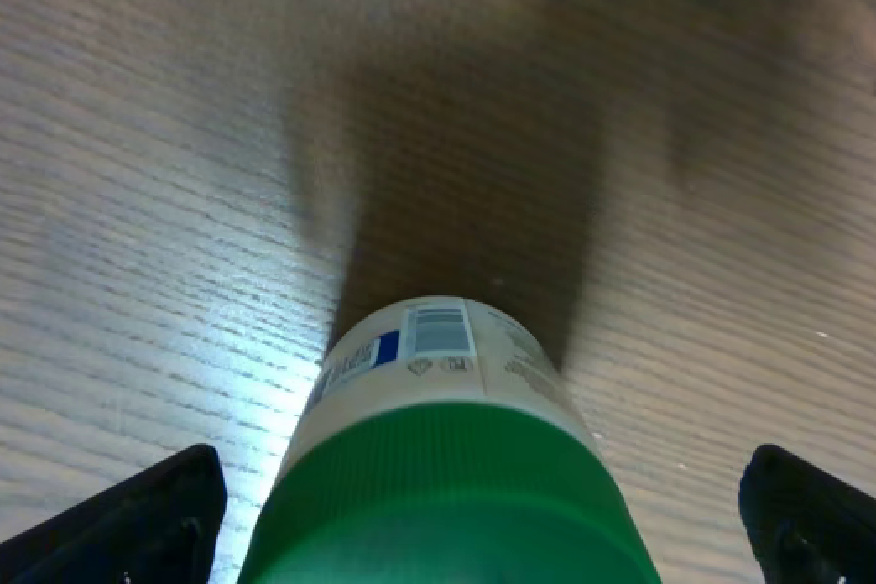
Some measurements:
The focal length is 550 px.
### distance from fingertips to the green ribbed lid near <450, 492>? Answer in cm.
2.7 cm

